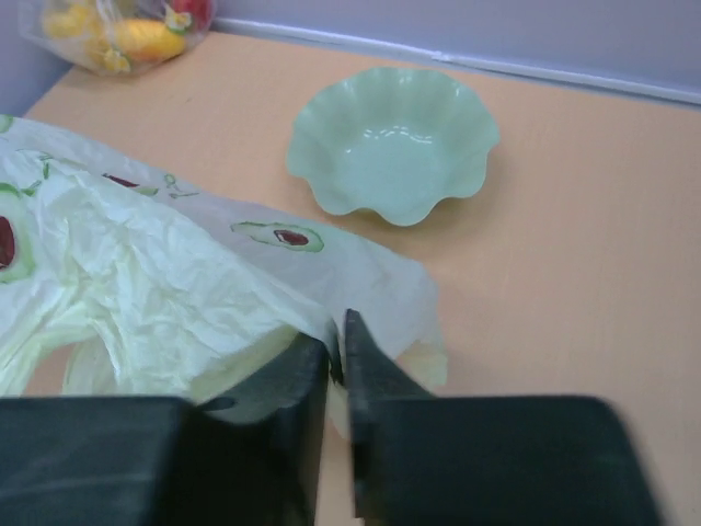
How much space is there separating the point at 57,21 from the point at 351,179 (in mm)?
504

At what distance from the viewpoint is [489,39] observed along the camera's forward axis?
0.59m

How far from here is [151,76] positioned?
2.203 ft

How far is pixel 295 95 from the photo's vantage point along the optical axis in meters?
0.61

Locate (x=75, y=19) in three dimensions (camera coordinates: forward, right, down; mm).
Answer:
(618, -401, -357)

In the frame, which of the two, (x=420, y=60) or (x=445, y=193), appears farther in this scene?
(x=420, y=60)

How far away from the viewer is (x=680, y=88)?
0.54 m

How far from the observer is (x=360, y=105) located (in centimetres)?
53.9

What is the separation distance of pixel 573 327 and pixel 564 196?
15.5cm

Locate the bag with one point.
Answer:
[165, 295]

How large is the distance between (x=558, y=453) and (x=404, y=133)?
1.769 feet

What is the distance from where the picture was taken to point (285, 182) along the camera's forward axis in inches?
20.92

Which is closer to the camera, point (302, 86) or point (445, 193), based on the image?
point (445, 193)

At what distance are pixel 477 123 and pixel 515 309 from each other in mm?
220

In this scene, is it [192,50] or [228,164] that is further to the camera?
[192,50]

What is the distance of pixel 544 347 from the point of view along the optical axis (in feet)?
1.31

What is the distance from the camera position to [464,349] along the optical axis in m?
0.41

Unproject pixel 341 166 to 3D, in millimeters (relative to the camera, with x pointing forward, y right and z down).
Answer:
(526, -14, -122)
